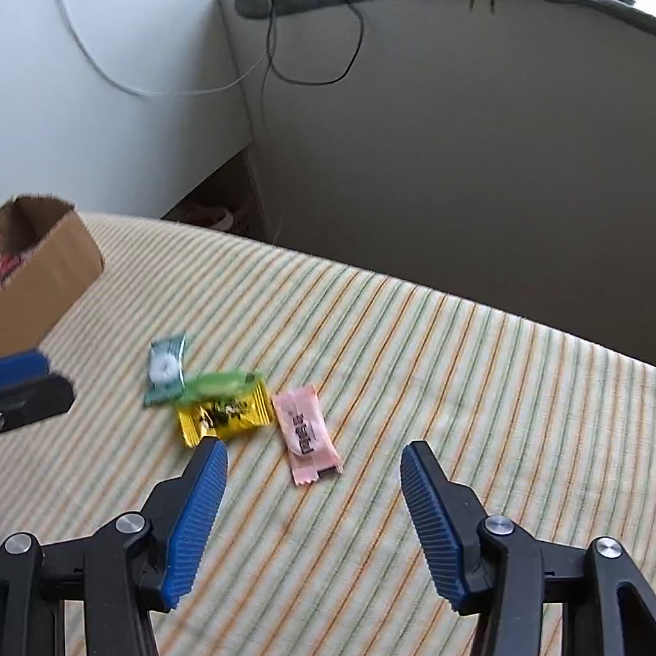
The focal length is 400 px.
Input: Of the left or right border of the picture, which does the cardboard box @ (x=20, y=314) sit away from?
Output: right
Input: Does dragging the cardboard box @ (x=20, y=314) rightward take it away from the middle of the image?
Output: no
